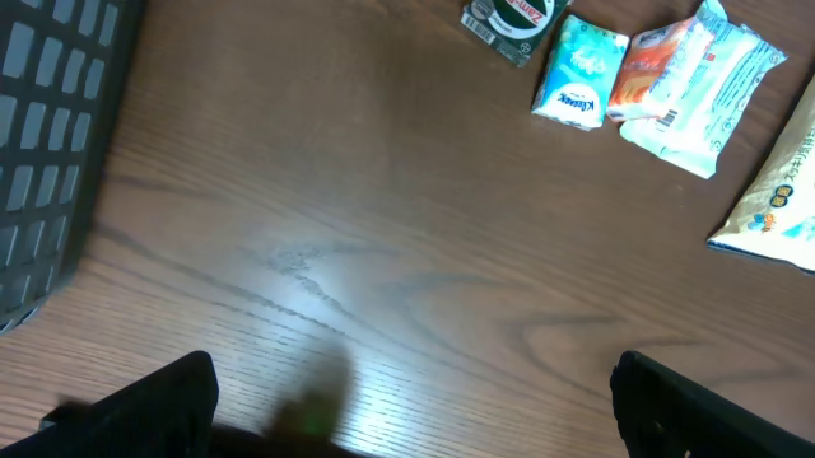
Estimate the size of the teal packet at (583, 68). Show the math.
True size ≈ 7.5 cm
Endpoints: (565, 122), (597, 27)
Apparent size = sqrt((597 - 565)^2 + (122 - 27)^2) = 100 px
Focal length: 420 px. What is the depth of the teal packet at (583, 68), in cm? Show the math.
Depth = focal length * true size / apparent size = 420 * 7.5 / 100 = 31.5 cm
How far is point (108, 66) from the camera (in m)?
0.28
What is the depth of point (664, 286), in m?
0.38
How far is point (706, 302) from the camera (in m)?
0.38
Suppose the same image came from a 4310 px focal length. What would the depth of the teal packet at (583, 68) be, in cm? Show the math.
Depth = focal length * true size / apparent size = 4310 * 7.5 / 100 = 323.2 cm
